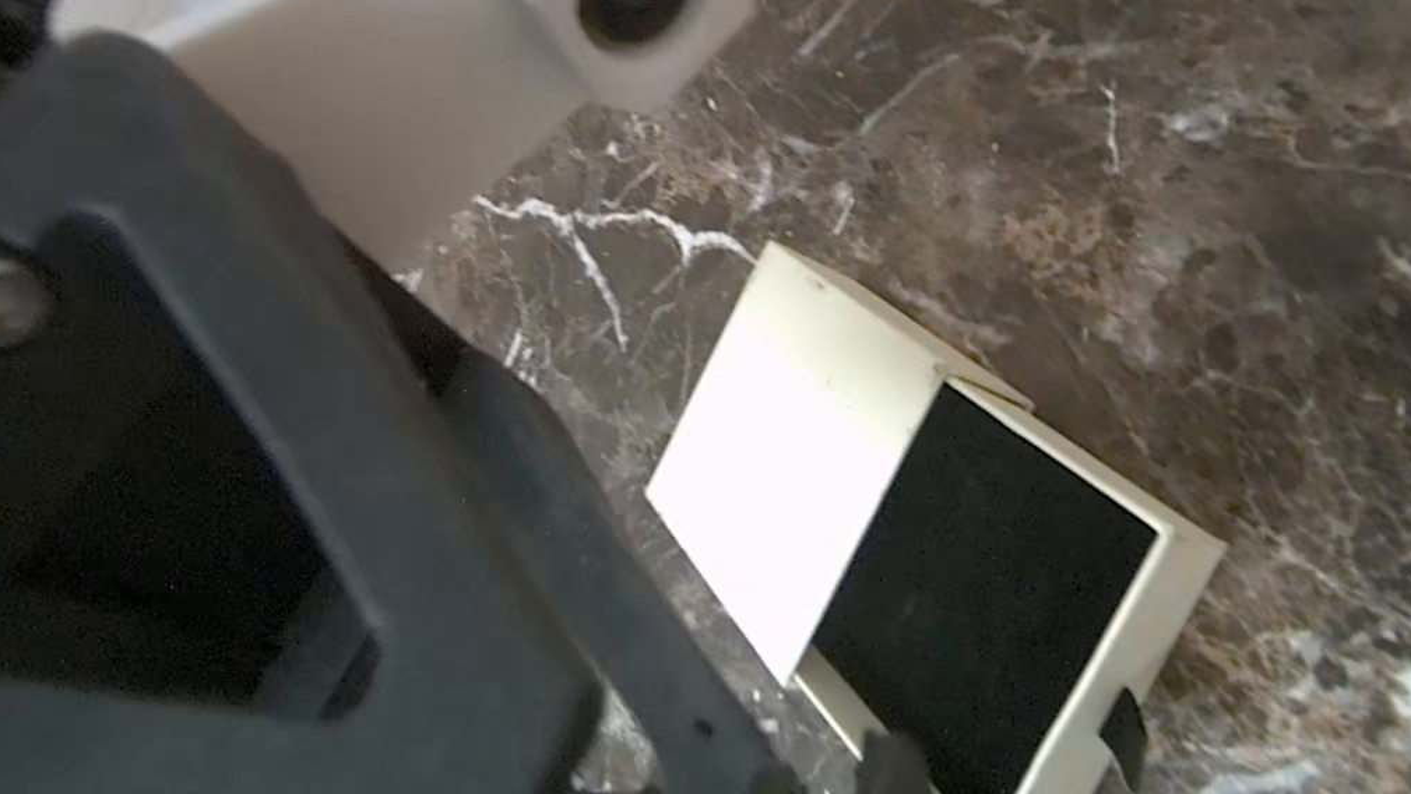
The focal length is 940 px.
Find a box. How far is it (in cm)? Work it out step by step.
Position in the image: (942, 568)
Edge pixels: (807, 697), (1026, 401)
Size in pixels = √((1026 - 807)² + (697 - 401)²) = 368 px
Physical size ≈ 8.6 cm
Depth = focal length · physical size / size in pixels = 940 · 8.6 / 368 = 22.0 cm
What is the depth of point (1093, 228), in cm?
23.9
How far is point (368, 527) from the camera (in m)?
0.072
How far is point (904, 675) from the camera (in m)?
0.208
